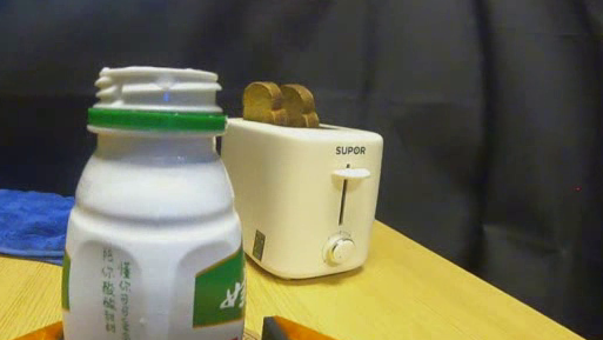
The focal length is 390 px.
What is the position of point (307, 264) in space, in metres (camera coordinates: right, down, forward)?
(0.010, 0.105, 0.367)

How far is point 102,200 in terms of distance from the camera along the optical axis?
7.8 cm

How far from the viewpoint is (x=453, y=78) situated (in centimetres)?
67.9

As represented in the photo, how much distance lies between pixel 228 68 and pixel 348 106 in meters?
0.224

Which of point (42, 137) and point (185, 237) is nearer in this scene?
point (185, 237)

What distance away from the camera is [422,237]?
2.331ft

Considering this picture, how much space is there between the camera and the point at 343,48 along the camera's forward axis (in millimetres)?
612

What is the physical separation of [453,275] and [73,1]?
25.11 inches

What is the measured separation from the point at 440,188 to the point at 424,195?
0.118 feet

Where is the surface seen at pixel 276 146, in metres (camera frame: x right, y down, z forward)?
(-0.023, -0.025, 0.350)

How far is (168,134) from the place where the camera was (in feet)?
0.268

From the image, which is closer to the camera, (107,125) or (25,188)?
(107,125)

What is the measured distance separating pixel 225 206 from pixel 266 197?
0.906 ft

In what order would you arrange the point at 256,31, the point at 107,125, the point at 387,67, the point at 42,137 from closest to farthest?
1. the point at 107,125
2. the point at 42,137
3. the point at 256,31
4. the point at 387,67

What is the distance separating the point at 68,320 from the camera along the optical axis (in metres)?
0.083

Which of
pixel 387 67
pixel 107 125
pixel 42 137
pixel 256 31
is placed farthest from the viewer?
pixel 387 67

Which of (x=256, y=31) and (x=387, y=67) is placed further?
(x=387, y=67)

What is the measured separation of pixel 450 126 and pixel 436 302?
43.1 centimetres

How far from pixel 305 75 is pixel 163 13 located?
24.4 cm

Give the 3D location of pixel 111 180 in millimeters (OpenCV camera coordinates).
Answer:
(-44, 3, 79)

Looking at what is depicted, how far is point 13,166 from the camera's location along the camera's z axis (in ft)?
1.368

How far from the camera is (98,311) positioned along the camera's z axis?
0.079 meters

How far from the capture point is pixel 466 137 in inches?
26.88
